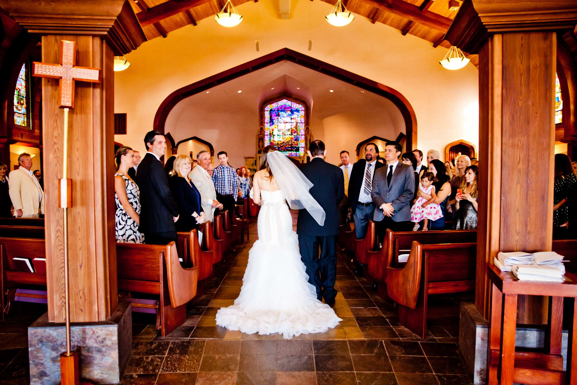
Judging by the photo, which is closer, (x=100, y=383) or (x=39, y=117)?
(x=100, y=383)

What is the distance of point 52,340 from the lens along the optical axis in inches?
81.2

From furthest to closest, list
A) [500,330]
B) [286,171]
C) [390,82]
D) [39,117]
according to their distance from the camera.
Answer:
[39,117]
[390,82]
[286,171]
[500,330]

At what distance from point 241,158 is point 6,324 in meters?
12.1

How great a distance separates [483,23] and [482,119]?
1.78 ft

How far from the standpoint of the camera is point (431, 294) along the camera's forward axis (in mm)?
2656

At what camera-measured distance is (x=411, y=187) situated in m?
3.74

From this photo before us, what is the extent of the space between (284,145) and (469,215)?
1209 centimetres

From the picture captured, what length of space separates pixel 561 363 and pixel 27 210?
5.96 meters

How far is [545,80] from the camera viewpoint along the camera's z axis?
2.01 m

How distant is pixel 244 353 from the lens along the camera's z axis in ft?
7.86

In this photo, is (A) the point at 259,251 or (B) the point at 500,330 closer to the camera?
(B) the point at 500,330

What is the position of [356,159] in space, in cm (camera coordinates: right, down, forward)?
(252, -121, 1332)

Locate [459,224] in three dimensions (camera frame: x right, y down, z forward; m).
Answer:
(1.92, 0.36, 4.06)

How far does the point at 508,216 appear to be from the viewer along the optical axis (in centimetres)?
206

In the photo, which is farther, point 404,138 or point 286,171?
point 404,138

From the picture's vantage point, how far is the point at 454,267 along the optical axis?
8.75 ft

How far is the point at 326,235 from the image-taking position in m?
3.28

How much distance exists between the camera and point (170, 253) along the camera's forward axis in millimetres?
2535

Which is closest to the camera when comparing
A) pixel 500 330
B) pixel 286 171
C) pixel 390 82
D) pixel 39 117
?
pixel 500 330

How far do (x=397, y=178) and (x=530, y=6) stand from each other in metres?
2.04

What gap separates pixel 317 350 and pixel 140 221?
1828 millimetres

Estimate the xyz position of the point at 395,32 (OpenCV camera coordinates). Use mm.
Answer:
(2647, -3966, 8961)
